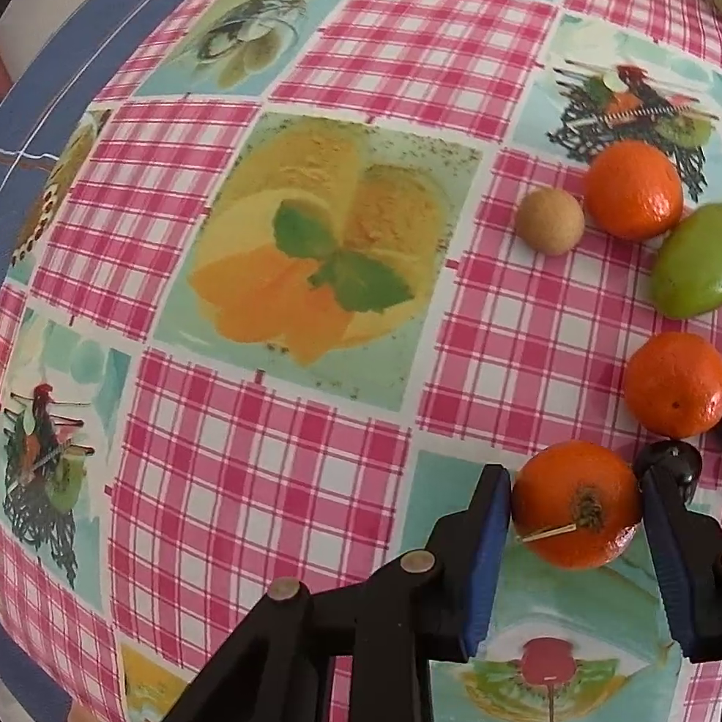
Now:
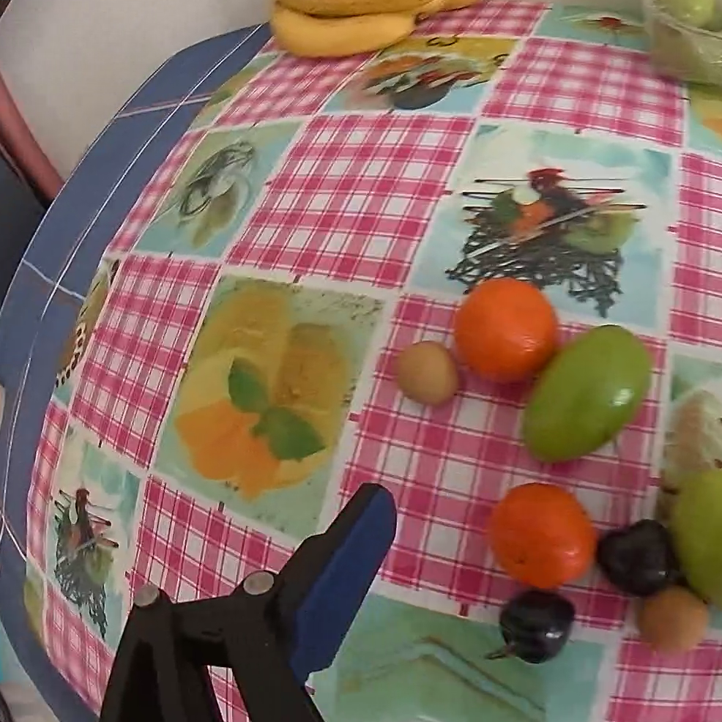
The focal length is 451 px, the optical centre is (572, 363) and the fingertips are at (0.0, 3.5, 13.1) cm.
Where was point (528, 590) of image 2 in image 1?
[660, 444]
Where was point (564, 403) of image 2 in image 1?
[703, 263]
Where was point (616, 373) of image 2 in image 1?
out of view
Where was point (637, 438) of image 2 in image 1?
out of view
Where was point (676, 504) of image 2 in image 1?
out of view
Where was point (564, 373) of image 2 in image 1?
[702, 236]
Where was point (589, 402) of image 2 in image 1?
out of view
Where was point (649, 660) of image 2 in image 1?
out of view
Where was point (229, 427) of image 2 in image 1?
[275, 276]
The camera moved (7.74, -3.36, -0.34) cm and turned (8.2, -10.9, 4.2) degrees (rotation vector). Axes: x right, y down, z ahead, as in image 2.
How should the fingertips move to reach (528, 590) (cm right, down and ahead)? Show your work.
Match in image 1: (660, 444)
Lens distortion: large, but it mostly cancels out here
Without the rotation = (660, 444) rotated by (-8.2, 10.9, -4.2) degrees = (768, 509)
Disparity in x = 768 - 528 = 240 px
Pixels from centre = 768 - 572 = 196 px
Depth = (focal length * move right - pixels from centre * move ahead) / disparity = (451 * 7.74 - 196 * (-0.34)) / 240 = (3490.74 - (-66.64)) / 240 = 3557.38 / 240 = 14.8 cm
Right of the camera ≈ -1.6 cm
Down from the camera ≈ 8.2 cm
From the fingertips = (right, down, depth) - fingertips = (-1.6, 8.2, 14.8) - (0.0, 3.5, 13.1) = (-1.6, 4.7, 1.7) cm
Between the fingers? no
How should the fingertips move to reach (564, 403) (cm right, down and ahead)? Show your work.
Match in image 1: (703, 263)
Lens distortion: small
Without the rotation = (703, 263) rotated by (-8.2, 10.9, -4.2) degrees = (792, 311)
Disparity in x = 792 - 564 = 228 px
Pixels from centre = 792 - 572 = 220 px
Depth = (focal length * move right - pixels from centre * move ahead) / disparity = (451 * 7.74 - 220 * (-0.34)) / 228 = (3490.74 - (-74.8)) / 228 = 3565.54 / 228 = 15.6 cm
Right of the camera = (x - centre x) * depth / focal length = (564 - 572) * 15.6 / 451 = -0.3 cm
Down from the camera = (y - centre y) * depth / focal length = (403 - 363) * 15.6 / 451 = 1.4 cm
From the fingertips = (right, down, depth) - fingertips = (-0.3, 1.4, 15.6) - (0.0, 3.5, 13.1) = (-0.3, -2.1, 2.5) cm
Between the fingers? no
